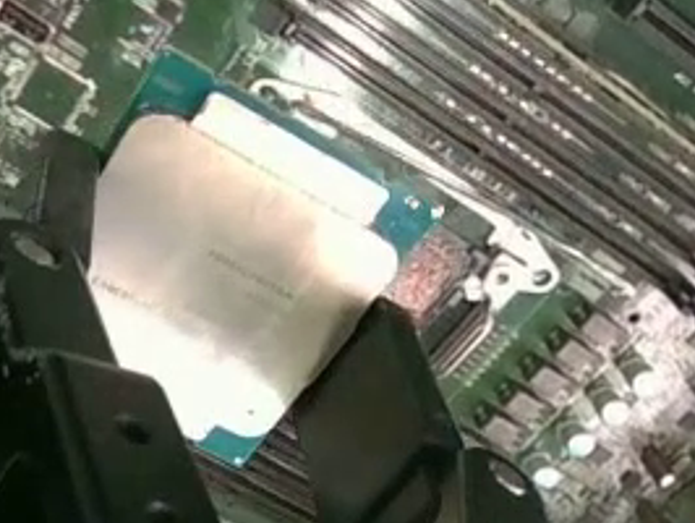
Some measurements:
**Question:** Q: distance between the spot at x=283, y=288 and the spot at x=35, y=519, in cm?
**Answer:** Around 7.2 cm

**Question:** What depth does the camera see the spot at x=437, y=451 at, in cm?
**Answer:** Around 12.8 cm

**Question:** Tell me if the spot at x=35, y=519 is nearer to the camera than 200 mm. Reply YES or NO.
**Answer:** YES

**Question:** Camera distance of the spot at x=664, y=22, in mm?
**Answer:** Around 266 mm

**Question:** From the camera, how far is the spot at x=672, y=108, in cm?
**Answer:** Around 28.6 cm

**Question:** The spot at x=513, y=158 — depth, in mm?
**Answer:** Around 283 mm

